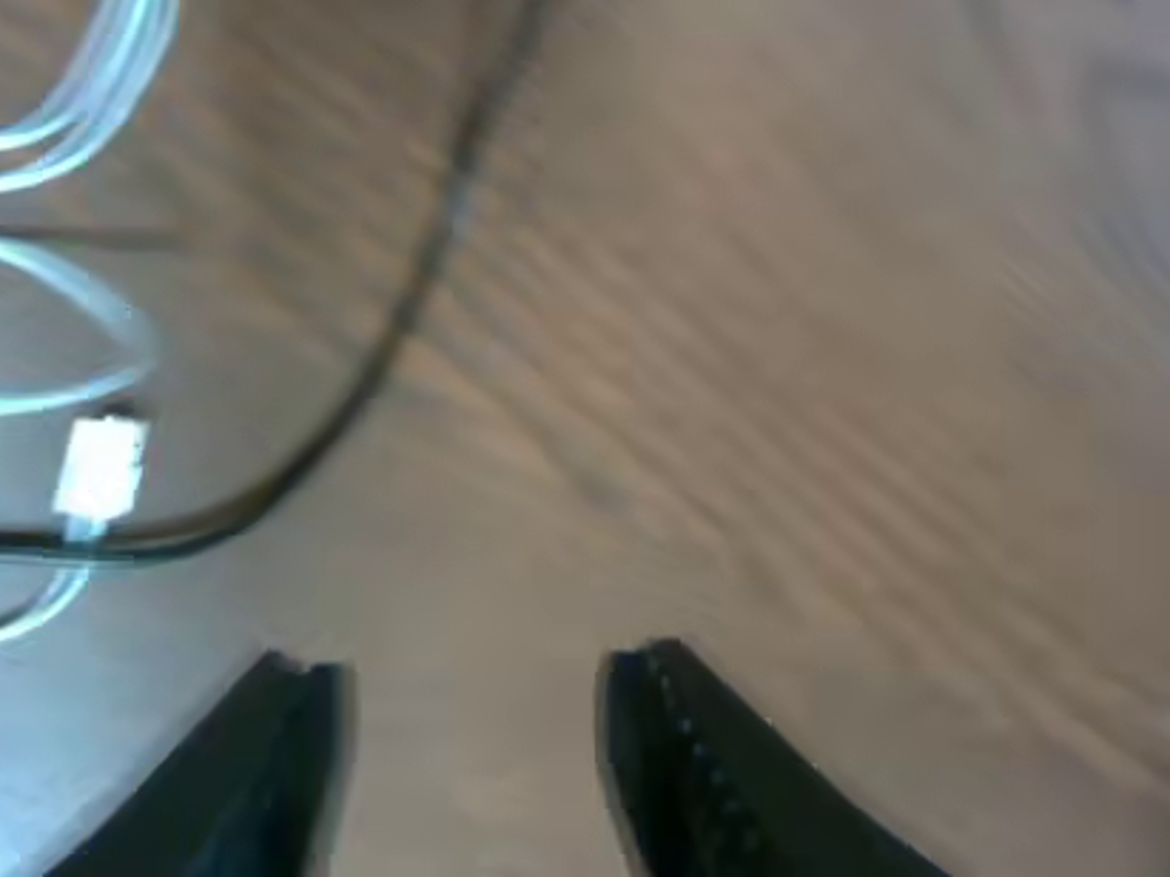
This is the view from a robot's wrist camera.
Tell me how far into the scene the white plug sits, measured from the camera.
24.4 cm.
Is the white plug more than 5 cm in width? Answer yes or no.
No.
